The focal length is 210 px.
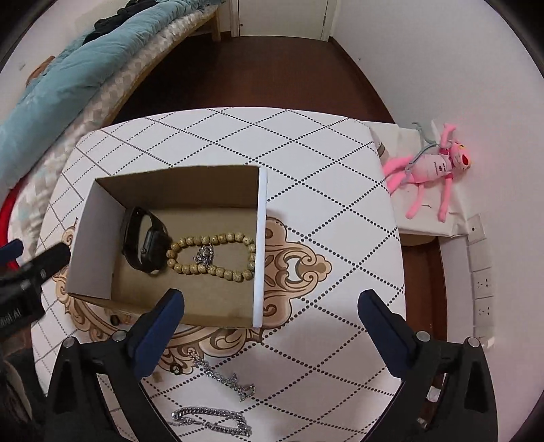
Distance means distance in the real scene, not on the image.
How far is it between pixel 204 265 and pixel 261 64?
4.785ft

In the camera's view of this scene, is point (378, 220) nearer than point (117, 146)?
Yes

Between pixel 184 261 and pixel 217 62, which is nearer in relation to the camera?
pixel 184 261

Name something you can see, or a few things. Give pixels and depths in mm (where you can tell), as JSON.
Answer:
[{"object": "black watch", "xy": [145, 243], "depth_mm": 170}, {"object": "beaded bracelet", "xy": [218, 253]}, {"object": "small ring", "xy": [176, 369]}, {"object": "pink plush toy", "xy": [432, 167], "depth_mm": 486}, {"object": "open cardboard box", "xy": [102, 211], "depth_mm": 168}]

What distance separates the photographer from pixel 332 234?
21.5cm

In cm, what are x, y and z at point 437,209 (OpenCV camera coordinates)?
(53.1, -6.7, 51.2)

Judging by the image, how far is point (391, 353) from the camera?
6.6 cm

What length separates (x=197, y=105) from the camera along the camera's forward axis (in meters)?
0.903

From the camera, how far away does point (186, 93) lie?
943 millimetres

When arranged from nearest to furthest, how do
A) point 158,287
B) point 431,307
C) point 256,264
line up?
point 256,264
point 158,287
point 431,307

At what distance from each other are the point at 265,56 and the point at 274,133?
1435mm

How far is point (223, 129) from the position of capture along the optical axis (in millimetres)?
261

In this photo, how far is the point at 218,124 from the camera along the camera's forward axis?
26.5cm

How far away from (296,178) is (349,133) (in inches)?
4.90

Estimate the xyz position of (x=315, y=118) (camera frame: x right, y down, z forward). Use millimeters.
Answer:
(66, -168, 276)

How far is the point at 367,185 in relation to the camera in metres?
0.239

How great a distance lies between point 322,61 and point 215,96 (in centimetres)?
90.3

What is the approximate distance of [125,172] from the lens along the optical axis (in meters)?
0.235
